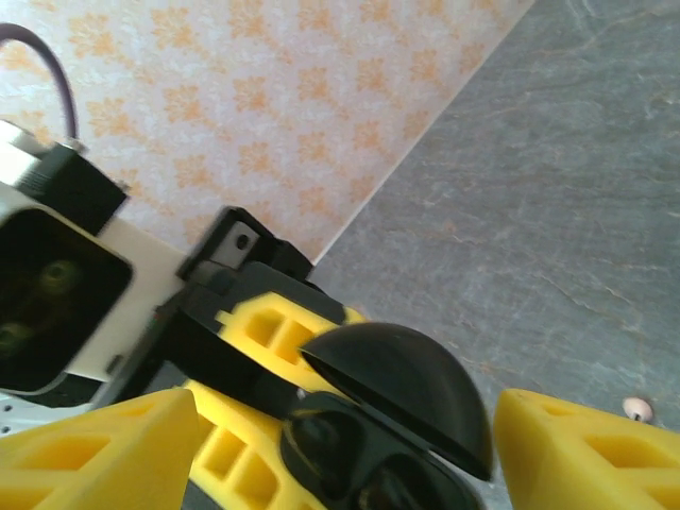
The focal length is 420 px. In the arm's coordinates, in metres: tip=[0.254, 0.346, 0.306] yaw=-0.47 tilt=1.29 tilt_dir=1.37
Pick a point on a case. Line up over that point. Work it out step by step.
Case: pixel (398, 398)
Going straight down, the gripper lands at: (345, 407)
Offset right in the image ≈ 0.020 m
Offset up in the image ≈ -0.006 m (measured in the arm's xy plane; from this camera angle, the point appears above the landing spot)
Image right, in the arm's axes = (cos(yaw), sin(yaw)) = (cos(-0.47), sin(-0.47)) = (0.892, -0.453)
Image up, in the arm's axes = (-sin(yaw), cos(yaw)) = (0.453, 0.892)
Move = offset right · image right + offset up · image up = 0.020 · (0.892, -0.453) + (-0.006) · (0.453, 0.892) = (0.015, -0.014) m
New position = tip + move = (0.254, 0.346) + (0.015, -0.014) = (0.269, 0.332) m
Length of the move = √(0.015² + (-0.014)²) = 0.021 m
Lined up before the move (within 0.02 m)? 0.021 ≥ 0.02, so no
